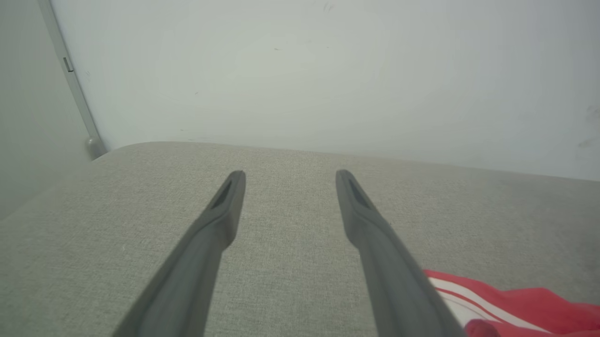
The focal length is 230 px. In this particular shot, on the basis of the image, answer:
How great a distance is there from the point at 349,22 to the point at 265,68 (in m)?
0.214

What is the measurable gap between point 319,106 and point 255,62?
18.8 centimetres

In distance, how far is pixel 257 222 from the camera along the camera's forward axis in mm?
261

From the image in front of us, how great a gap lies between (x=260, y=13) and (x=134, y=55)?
1.125ft

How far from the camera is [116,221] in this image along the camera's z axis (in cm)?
25.3

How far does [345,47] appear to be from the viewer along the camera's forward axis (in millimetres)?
514

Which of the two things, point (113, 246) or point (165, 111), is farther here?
point (165, 111)

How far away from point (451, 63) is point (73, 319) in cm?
71.5

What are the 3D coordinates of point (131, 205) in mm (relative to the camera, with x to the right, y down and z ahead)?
(-205, 56, 277)

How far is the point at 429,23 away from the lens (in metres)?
0.476

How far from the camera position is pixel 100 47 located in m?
0.563

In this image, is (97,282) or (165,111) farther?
(165,111)

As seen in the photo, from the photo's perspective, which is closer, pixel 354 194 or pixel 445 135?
pixel 354 194

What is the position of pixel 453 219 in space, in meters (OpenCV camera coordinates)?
(0.195, 0.076, 0.282)

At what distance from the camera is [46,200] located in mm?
285

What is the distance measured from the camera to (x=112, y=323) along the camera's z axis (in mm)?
165

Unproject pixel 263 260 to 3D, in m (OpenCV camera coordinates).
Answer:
(-0.034, 0.097, 0.219)

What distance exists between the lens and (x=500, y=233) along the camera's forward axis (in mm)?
264

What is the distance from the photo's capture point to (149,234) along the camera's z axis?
23.8 cm

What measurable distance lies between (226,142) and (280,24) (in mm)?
345

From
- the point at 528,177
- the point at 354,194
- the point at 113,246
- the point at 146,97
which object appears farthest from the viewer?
the point at 146,97

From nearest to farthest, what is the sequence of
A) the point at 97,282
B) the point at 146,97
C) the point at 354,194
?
the point at 354,194
the point at 97,282
the point at 146,97

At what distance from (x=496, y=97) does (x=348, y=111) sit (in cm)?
35.8
